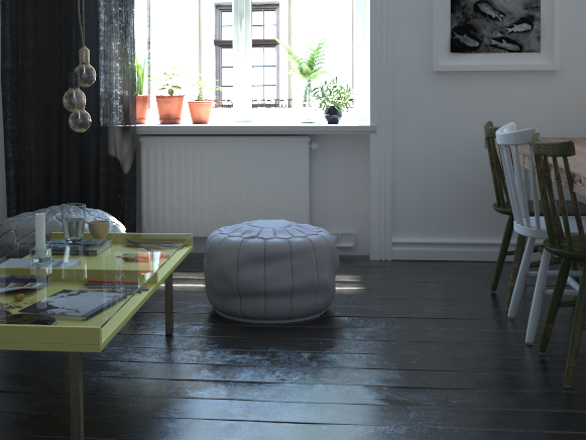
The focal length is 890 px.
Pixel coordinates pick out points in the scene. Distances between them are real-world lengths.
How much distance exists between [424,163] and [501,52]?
0.76 metres

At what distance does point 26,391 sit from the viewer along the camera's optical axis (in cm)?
300

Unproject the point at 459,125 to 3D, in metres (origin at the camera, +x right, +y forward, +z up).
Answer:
(0.94, 5.04, 0.53)

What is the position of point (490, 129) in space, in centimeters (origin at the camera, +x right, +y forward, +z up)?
(89, 404, 41)

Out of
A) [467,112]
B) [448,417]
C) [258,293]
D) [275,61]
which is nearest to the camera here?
[448,417]

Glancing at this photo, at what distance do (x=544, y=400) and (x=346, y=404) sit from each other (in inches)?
25.1

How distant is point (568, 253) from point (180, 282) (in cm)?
214

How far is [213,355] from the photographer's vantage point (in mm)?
3401

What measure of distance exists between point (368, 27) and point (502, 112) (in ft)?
2.97

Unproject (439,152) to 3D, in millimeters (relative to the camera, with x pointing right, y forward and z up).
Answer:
(826, 5071, 383)

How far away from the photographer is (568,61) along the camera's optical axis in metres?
4.95

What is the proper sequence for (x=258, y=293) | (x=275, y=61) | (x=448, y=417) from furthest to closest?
(x=275, y=61) → (x=258, y=293) → (x=448, y=417)

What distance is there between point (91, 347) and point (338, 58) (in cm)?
355

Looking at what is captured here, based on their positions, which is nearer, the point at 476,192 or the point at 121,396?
the point at 121,396

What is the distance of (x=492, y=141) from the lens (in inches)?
160

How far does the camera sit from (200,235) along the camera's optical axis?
207 inches

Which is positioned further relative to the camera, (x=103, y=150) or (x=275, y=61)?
(x=275, y=61)

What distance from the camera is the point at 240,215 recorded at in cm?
522

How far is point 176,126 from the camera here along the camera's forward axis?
16.7 ft

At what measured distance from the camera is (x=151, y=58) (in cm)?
556

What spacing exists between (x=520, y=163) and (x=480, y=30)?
1655 mm

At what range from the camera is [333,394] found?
3.01 metres
